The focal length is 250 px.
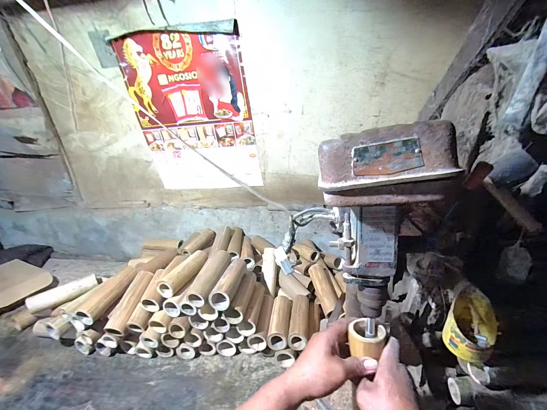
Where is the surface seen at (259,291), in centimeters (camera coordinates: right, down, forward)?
(-4.4, 27.1, 77.4)

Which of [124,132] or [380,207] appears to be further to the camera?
[124,132]

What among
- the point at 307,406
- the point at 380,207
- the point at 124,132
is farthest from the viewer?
the point at 124,132

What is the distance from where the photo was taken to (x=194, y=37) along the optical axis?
812 millimetres

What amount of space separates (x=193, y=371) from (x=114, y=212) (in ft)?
2.897

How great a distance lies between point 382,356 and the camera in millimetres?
357

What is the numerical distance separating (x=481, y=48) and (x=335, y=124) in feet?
1.356

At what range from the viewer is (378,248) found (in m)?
0.332

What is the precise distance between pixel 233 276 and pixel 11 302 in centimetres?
89.8

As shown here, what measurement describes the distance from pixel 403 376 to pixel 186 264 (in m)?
0.606

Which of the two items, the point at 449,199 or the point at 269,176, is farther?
the point at 269,176

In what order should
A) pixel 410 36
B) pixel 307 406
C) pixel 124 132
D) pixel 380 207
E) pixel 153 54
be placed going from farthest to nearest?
pixel 124 132 → pixel 153 54 → pixel 410 36 → pixel 307 406 → pixel 380 207

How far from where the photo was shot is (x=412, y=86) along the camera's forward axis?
78.4 cm

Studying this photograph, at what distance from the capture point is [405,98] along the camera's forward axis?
803mm

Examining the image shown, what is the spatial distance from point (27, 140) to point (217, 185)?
0.830 meters

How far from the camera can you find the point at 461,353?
0.571 meters

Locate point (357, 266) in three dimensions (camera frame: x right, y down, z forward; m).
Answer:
(0.118, 0.086, 0.344)

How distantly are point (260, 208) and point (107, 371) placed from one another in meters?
0.749

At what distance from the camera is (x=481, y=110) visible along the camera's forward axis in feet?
1.997

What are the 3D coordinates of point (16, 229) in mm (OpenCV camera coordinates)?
(-1371, 131, 1317)

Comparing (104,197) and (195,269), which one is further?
(104,197)

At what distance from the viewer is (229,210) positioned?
114.7 centimetres

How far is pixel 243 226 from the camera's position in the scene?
112.4cm
